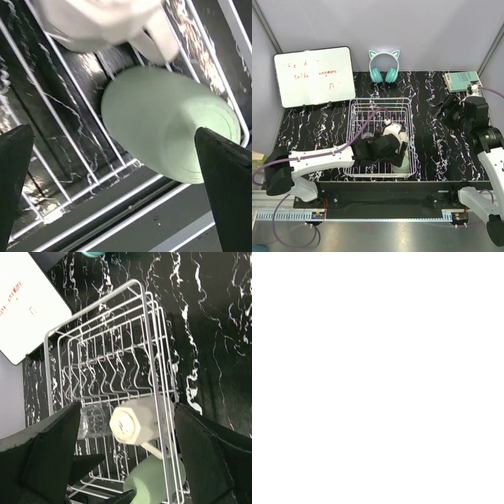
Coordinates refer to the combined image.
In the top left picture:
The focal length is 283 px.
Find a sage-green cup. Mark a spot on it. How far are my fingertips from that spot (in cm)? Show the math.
Where the fingertips would meet: at (115, 133), depth: about 14.9 cm
Sage-green cup: at (168, 130), depth: about 15.4 cm
Ahead = object depth - fingertip depth = 15.4 - 14.9 = 0.5 cm
Right of the fingertips: about 2.9 cm
Down from the fingertips: about -0.1 cm
Total distance = sqrt(ahead^2 + right^2 + down^2) = sqrt(0.5^2 + 2.9^2 + (-0.1)^2) = 2.9 cm
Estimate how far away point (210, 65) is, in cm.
28.6
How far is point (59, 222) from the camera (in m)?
0.274
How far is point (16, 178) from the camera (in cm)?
12.5
